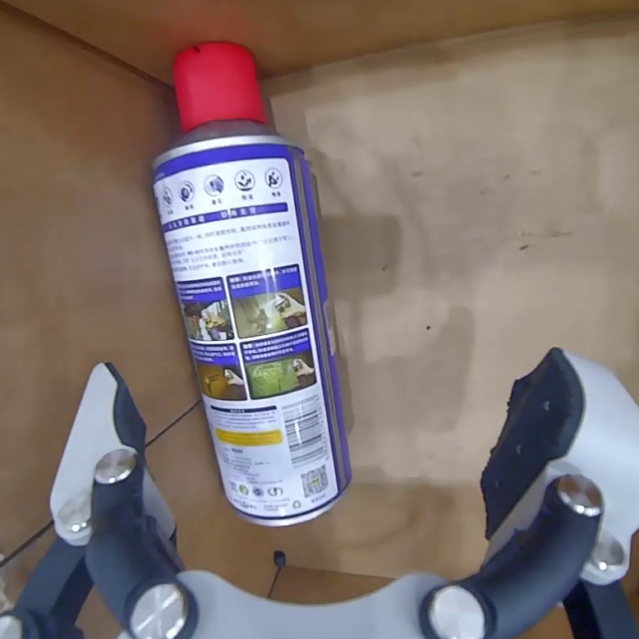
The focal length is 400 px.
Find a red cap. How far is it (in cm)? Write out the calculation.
Location: (220, 84)
Opposite edges: (175, 92), (258, 79)
Apparent span = √((258 - 175)² + (92 - 79)²) = 84 px
True span ≈ 3.2 cm
Distance = focal length × true span / apparent span = 400 × 3.2 / 84 = 15.2 cm
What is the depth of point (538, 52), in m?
0.150
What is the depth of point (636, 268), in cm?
16.5
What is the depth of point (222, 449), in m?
0.174
